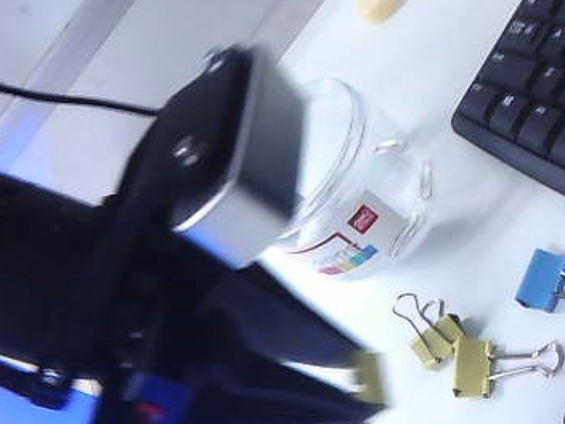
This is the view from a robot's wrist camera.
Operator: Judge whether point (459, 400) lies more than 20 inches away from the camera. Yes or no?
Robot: no
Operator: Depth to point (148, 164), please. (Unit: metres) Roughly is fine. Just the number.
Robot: 0.21
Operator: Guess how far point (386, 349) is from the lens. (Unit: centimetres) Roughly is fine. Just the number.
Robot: 37
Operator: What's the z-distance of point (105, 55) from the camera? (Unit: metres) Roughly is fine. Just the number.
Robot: 0.80
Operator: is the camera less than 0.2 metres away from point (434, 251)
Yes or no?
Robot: no
